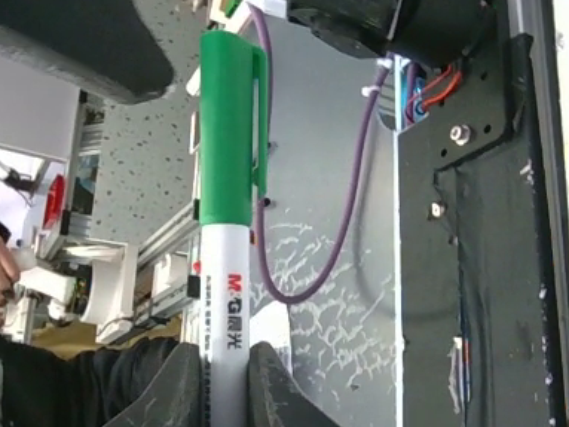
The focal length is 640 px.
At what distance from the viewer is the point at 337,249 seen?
0.56 metres

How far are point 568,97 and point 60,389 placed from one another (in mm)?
951

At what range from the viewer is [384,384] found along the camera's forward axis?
47.9 centimetres

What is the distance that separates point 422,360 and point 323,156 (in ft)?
0.83

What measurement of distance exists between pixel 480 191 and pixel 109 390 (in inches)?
33.66

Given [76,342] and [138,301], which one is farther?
[76,342]

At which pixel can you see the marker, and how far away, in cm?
(232,133), 13.6 cm

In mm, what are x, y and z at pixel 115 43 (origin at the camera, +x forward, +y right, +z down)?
(147, -39, -38)

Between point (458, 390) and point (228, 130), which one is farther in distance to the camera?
point (458, 390)

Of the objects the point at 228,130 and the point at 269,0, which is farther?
the point at 269,0

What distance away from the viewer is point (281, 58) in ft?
2.55

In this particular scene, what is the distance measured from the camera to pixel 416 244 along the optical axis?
485 millimetres

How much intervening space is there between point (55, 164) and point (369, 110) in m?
2.04

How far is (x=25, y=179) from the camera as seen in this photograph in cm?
282.8

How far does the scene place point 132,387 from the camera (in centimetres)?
101.7

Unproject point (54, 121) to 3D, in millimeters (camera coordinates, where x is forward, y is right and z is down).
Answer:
(2340, -852, -338)

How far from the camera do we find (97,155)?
235.5cm

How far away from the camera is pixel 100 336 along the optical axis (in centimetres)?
110.9
